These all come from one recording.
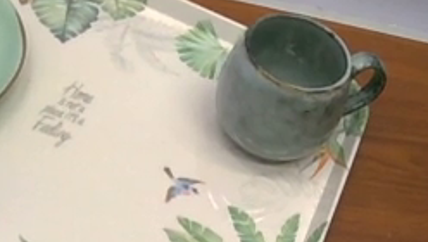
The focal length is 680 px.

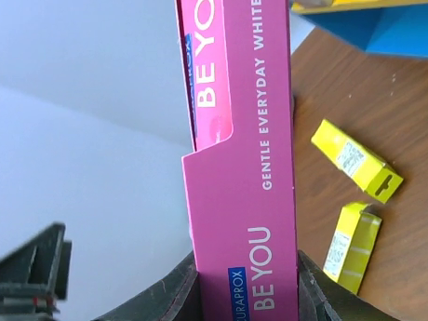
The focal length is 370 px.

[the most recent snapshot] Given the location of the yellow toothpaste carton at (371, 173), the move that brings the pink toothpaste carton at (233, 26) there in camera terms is 0.144 metres right, 0.003 metres down and 0.333 metres forward.
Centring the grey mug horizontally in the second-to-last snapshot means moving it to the left.
